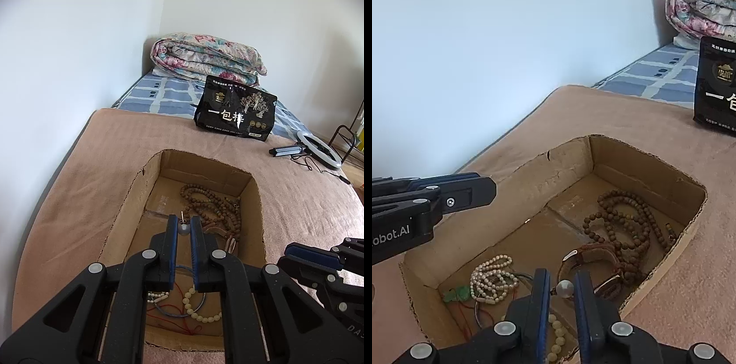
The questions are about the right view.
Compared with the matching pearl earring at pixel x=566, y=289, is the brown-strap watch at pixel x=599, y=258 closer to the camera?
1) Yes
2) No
2

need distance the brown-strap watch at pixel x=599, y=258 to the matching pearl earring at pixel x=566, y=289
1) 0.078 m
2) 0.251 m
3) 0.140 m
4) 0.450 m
3

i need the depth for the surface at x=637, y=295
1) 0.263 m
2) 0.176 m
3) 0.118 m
2

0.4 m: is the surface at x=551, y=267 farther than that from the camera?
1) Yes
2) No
2

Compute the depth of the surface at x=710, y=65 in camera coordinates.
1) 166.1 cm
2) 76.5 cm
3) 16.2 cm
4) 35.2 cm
4

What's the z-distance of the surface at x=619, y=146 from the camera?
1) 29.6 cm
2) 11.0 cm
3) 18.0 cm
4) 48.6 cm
1

